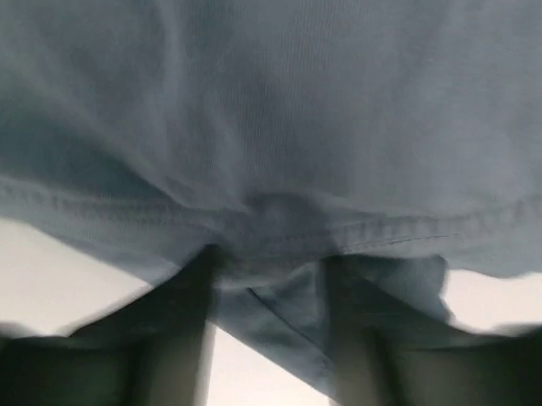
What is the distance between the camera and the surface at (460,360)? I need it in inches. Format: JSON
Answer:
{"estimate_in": 1.7}
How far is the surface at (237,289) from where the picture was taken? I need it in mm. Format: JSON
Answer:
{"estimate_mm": 152}
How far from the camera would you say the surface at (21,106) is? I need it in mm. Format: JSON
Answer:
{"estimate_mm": 106}
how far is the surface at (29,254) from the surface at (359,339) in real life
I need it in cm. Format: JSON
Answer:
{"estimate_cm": 14.2}
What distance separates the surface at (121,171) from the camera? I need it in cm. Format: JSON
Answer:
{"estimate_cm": 12.0}
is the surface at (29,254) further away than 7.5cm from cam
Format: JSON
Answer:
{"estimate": true}
